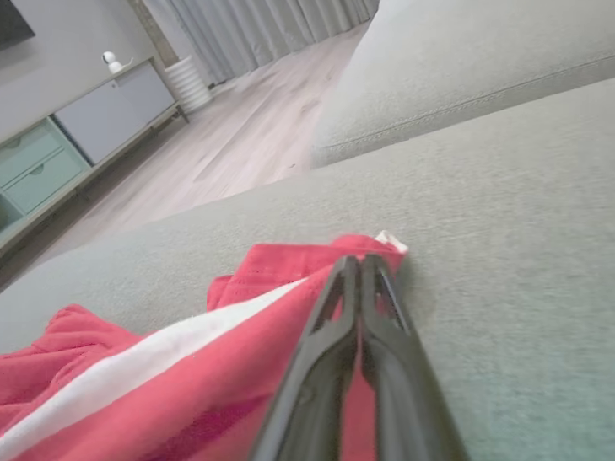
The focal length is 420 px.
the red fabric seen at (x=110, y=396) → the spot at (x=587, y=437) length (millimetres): 162
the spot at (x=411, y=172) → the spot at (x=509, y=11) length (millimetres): 432
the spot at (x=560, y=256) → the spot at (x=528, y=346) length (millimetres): 49
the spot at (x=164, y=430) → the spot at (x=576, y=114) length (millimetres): 304
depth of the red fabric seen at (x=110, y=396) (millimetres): 155
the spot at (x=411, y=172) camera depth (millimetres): 299
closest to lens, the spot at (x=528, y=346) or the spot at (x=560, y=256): spot at (x=528, y=346)
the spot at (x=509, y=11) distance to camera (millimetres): 561
